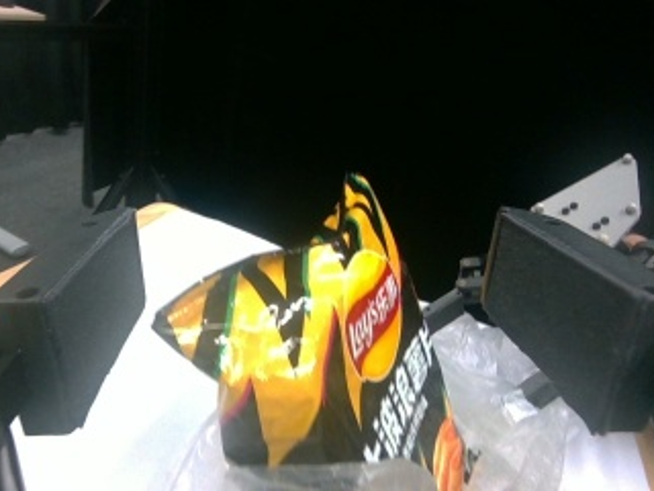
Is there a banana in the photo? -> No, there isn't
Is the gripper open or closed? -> The gripper is open.
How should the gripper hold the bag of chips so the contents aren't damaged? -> Gently, without squeezing hard
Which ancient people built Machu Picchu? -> The Inca built Machu Picchu.
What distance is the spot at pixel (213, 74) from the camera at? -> 51.1 inches
